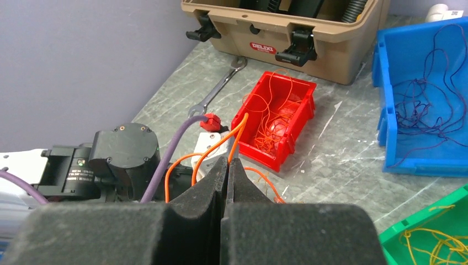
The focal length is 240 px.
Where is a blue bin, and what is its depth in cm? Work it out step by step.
Pixel: (437, 150)
Opposite edges: (420, 24), (420, 174)
Span in pixels = 174 − 24 = 150 px
Actual span ≈ 25.1 cm
Distance = focal length × actual span / span in pixels = 240 × 25.1 / 150 = 40.2 cm
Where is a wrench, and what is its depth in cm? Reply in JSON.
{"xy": [239, 63], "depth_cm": 67.1}
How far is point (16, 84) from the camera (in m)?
0.524
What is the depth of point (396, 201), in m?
0.389
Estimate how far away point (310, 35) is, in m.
0.423
